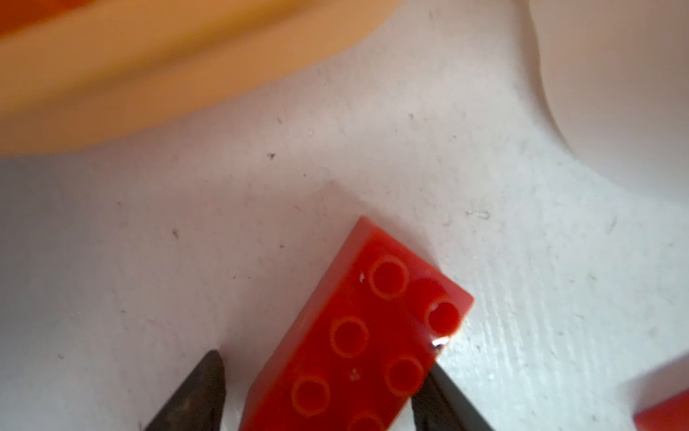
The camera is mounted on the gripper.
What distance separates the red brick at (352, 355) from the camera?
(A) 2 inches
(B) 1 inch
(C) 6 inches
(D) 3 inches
(D) 3 inches
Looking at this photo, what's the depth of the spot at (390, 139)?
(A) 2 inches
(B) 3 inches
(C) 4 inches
(C) 4 inches
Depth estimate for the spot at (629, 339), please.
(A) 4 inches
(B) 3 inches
(A) 4 inches
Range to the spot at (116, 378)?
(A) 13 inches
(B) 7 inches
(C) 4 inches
(C) 4 inches
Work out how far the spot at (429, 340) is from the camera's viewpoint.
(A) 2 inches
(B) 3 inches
(B) 3 inches
